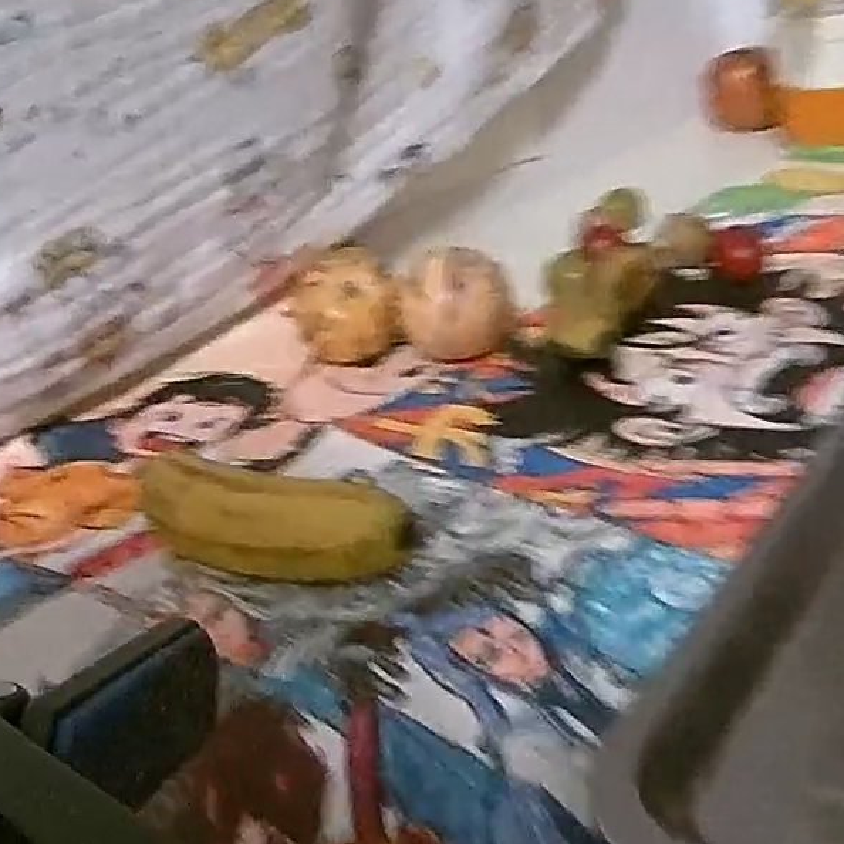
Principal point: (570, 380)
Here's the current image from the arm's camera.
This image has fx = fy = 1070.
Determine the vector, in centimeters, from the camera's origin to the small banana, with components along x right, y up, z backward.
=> (-9.7, -4.9, -33.3)
